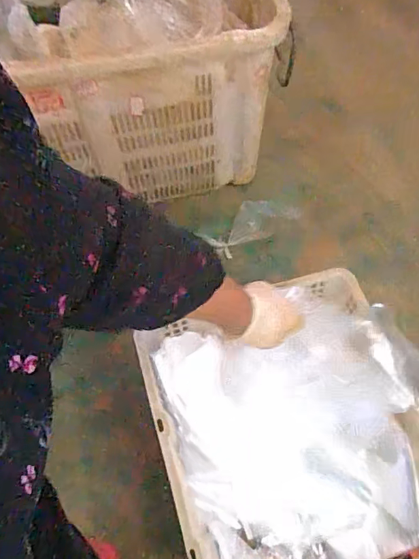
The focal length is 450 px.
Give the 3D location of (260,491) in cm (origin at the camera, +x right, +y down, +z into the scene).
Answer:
(7.9, 32.5, 64.8)

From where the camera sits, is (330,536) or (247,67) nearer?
(330,536)

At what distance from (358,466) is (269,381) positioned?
18.2 cm

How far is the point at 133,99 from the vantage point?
2.451 feet

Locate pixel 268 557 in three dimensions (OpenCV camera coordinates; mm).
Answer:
(86, 401, 602)

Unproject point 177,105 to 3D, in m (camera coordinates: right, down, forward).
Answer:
(-0.049, -0.288, 0.795)

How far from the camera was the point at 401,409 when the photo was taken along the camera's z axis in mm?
587

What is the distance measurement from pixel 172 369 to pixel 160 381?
0.024 m

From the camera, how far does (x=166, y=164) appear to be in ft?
2.864

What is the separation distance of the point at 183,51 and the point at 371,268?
56.5cm

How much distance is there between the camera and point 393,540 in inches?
22.87

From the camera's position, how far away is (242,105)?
2.665 ft

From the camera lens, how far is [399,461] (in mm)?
596

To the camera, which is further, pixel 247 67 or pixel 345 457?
pixel 247 67

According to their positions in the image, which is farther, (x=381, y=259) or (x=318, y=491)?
(x=381, y=259)

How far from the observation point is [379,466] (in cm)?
61.3

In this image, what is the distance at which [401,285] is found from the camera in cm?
93.0

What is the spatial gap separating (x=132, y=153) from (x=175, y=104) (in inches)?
4.51

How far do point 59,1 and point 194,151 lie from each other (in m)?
0.308

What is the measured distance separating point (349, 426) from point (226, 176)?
0.557 metres

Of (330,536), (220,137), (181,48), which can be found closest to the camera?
(330,536)

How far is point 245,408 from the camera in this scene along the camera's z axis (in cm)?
67.7

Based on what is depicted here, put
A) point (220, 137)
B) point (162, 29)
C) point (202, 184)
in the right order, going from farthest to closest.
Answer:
point (202, 184) > point (220, 137) > point (162, 29)
